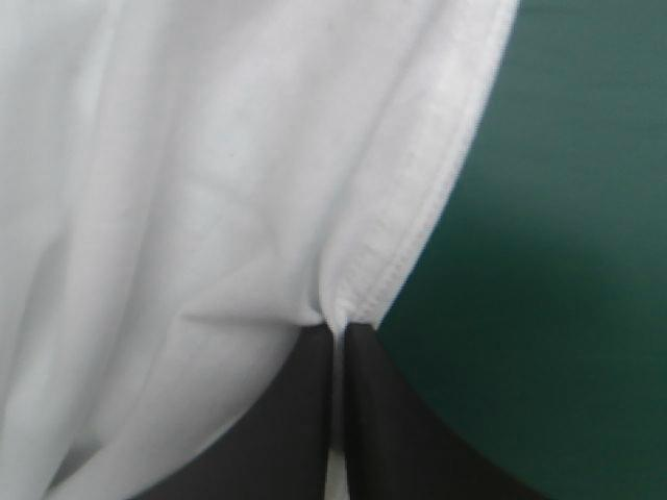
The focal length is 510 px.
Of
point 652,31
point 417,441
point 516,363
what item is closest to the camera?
point 417,441

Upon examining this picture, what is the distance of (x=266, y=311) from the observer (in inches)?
4.60

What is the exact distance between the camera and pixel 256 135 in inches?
4.34

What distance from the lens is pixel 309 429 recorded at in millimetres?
76

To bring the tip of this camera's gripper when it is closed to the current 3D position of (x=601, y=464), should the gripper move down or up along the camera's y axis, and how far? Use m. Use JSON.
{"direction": "down", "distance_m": 0.028}

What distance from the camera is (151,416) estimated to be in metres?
0.123

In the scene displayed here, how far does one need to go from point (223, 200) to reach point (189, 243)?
0.013 metres

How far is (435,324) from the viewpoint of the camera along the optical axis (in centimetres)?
12.2

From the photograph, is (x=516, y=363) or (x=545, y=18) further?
(x=516, y=363)

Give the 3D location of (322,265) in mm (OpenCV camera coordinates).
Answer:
(-2, 9, 113)

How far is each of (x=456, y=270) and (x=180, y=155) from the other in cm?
6.6

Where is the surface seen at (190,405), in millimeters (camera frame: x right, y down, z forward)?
(-33, 42, 122)

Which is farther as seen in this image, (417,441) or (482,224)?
(482,224)

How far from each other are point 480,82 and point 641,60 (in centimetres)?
3.0

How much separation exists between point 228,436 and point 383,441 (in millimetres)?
22

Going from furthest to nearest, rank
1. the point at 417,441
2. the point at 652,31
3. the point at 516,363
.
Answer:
the point at 516,363
the point at 652,31
the point at 417,441

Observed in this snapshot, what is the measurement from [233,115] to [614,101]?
7.6 centimetres

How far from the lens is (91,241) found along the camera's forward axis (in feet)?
0.378

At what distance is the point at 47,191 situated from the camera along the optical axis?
0.390 feet

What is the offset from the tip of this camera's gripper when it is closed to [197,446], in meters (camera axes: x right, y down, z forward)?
(-0.034, 0.021, 0.004)

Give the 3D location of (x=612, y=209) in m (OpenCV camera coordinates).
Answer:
(0.058, -0.003, 0.109)

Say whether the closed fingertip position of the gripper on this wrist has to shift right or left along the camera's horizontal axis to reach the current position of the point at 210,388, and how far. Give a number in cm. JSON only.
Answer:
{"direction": "left", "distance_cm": 3.0}

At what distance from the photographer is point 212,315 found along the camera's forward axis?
0.387 feet

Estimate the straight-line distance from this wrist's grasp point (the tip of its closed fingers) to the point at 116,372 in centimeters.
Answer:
5.4

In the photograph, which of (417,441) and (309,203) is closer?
(417,441)

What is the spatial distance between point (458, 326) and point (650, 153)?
0.054 meters

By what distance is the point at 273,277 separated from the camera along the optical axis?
0.376 ft
